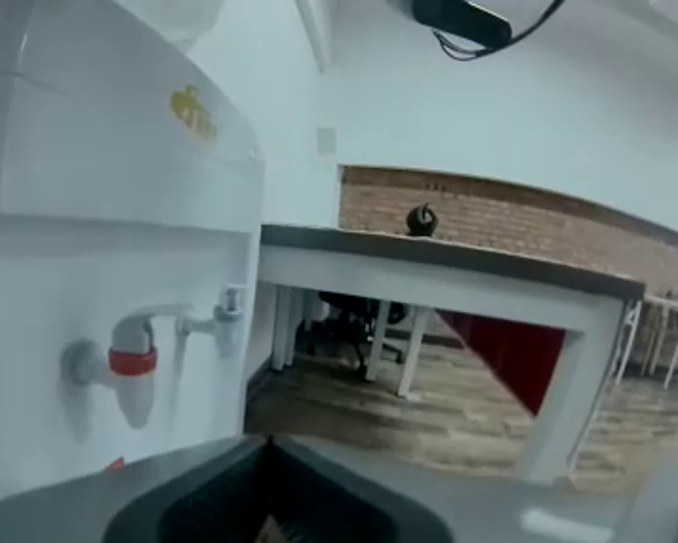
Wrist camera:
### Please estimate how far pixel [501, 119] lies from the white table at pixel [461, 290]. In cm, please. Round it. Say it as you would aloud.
Two hundred thirty-three centimetres

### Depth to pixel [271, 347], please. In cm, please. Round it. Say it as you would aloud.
One hundred thirty-five centimetres

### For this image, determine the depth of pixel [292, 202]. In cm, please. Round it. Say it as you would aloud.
One hundred fifty centimetres

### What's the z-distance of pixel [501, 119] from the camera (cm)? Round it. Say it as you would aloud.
Two hundred one centimetres

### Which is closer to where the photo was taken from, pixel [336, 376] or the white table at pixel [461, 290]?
The white table at pixel [461, 290]

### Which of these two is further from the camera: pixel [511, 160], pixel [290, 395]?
Pixel [511, 160]

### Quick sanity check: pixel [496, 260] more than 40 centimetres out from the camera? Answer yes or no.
No

